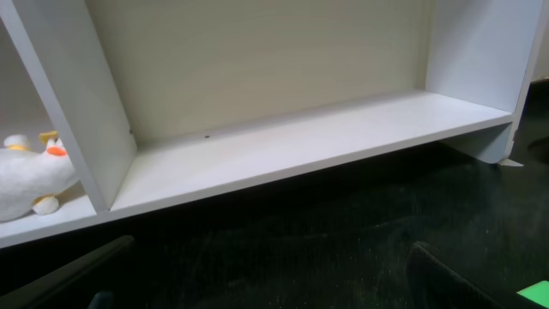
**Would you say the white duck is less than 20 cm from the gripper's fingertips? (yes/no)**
No.

